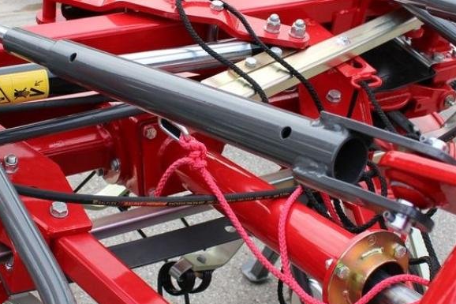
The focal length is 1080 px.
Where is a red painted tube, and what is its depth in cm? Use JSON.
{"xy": [267, 215], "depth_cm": 168.8}
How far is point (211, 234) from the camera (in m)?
1.935
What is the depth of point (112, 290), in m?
1.568
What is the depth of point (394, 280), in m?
1.444
